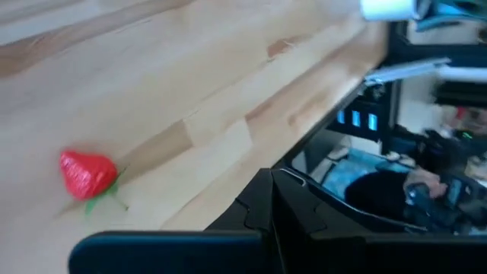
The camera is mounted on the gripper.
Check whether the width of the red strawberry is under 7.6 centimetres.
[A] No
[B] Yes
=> B
